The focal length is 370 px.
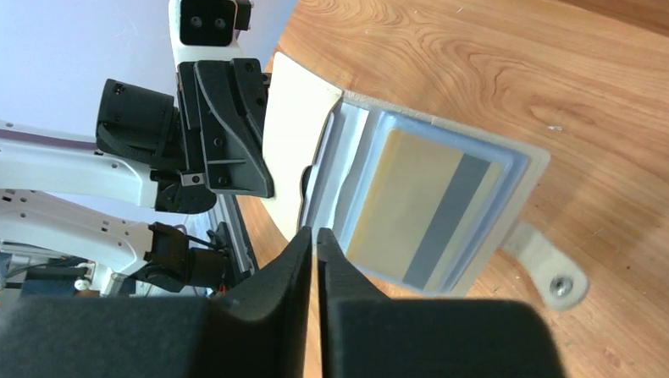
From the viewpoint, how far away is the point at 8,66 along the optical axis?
60.1 centimetres

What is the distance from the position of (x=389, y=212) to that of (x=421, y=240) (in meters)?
0.02

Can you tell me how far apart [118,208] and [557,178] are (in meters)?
0.84

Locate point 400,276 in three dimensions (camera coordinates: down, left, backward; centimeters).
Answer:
(4.8, -3.6, -19.8)

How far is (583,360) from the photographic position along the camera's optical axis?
0.671 feet

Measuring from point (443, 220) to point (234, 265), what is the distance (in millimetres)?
482

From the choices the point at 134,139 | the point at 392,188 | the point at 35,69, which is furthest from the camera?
the point at 35,69

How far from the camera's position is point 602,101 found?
0.755ft

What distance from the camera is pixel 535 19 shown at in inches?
11.07

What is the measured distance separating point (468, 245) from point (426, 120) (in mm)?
69

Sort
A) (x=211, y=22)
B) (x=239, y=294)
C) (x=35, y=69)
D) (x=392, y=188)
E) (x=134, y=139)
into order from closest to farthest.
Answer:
(x=239, y=294)
(x=392, y=188)
(x=211, y=22)
(x=134, y=139)
(x=35, y=69)

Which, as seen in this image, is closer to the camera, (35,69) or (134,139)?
(134,139)

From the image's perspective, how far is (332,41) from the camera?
1.757 ft

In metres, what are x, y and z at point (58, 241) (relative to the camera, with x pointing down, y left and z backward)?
(0.063, 0.331, -0.428)

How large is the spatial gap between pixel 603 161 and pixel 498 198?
0.10m

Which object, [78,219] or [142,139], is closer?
[142,139]

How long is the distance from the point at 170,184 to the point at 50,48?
1.490ft

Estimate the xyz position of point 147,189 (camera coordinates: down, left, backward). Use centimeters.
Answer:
(0.0, 19.6, -37.8)

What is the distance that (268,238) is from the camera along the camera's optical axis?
1.764 feet

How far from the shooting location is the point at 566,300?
0.22m

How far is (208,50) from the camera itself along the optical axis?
11.47 inches

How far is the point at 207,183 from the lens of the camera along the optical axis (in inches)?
11.37

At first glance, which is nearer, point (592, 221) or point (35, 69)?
point (592, 221)
